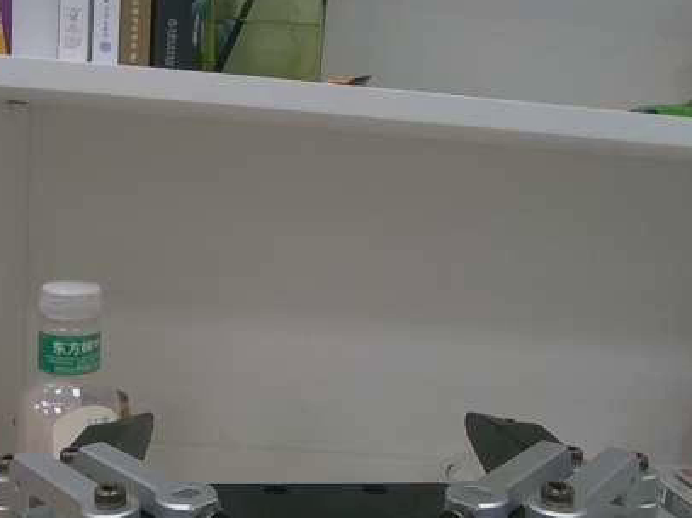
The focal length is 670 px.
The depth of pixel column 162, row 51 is 43 centimetres.
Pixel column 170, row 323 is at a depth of 65 centimetres.
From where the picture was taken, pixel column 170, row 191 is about 63 centimetres away.
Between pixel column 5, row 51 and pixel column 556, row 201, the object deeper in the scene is pixel column 556, row 201.
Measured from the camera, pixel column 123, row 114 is 61 centimetres away.
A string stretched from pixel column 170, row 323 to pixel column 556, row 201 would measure 40 centimetres.
